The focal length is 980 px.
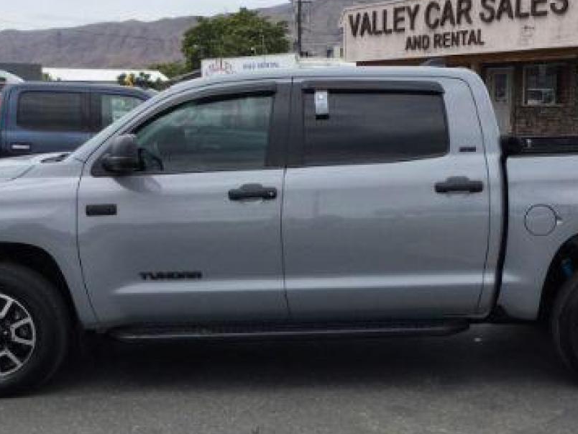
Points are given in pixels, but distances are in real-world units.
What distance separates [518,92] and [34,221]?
2541cm

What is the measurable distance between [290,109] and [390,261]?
1.03m

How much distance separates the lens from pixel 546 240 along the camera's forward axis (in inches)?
211

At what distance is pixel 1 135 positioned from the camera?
36.1ft

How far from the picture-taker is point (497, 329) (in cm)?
717

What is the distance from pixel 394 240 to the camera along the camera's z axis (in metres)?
5.38

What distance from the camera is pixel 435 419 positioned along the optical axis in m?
5.10

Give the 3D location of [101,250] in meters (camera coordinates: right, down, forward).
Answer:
(-1.03, 0.18, 5.43)

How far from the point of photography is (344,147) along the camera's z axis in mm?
5527

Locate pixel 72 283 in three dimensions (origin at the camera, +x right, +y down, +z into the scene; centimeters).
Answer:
(-120, 37, 547)

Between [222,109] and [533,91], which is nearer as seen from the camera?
[222,109]

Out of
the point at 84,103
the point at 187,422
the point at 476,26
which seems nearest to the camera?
the point at 187,422

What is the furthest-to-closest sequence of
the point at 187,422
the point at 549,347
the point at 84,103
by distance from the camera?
the point at 84,103, the point at 549,347, the point at 187,422

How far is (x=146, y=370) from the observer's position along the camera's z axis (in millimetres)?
6143

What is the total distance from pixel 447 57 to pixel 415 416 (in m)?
24.6

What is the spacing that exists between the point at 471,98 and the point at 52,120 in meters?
6.84

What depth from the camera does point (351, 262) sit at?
17.8 feet

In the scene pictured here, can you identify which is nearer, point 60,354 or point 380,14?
point 60,354

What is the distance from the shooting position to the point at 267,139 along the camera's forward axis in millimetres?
5530

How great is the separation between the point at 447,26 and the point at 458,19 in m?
0.55

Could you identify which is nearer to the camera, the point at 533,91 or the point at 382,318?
the point at 382,318

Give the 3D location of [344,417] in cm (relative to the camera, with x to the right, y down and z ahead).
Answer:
(30, 107, 518)

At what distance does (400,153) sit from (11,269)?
2.26m
